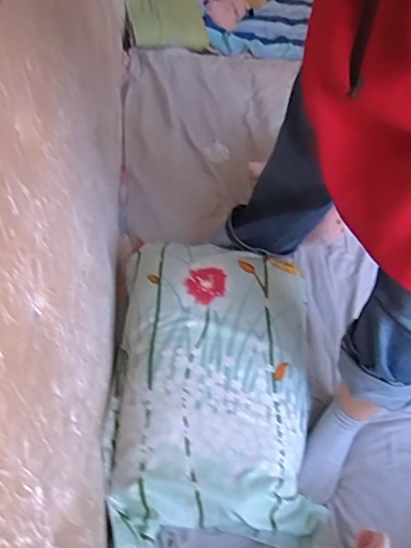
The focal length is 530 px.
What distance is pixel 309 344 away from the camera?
1.00 m

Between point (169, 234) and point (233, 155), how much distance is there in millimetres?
390

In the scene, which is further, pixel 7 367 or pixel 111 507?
pixel 111 507

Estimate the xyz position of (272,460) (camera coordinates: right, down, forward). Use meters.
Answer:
(0.103, 0.287, 0.789)

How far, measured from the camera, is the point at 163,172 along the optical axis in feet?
4.62

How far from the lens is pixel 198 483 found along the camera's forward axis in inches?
28.66

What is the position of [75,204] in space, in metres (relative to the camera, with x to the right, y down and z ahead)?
(-0.208, -0.111, 0.866)

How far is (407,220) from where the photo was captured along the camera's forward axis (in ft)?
1.86

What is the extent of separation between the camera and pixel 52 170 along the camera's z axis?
747 millimetres

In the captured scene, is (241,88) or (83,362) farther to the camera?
(241,88)

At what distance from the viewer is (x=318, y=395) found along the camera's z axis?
0.98m

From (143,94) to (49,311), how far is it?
1.16 metres

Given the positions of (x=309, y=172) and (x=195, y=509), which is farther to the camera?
(x=309, y=172)

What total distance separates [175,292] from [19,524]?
51.6cm

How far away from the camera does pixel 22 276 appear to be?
0.56m

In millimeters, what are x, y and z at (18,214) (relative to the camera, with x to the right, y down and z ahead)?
(-202, -64, 588)

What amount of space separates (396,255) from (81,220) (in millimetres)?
507

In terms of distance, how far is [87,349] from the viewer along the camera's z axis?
0.76m

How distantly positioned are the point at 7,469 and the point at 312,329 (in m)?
0.71

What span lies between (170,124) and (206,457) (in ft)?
3.46

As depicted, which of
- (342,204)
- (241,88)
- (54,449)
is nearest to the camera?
(54,449)

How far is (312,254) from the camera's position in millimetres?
1192

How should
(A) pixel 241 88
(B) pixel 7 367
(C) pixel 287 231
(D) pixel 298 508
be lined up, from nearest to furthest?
(B) pixel 7 367
(D) pixel 298 508
(C) pixel 287 231
(A) pixel 241 88
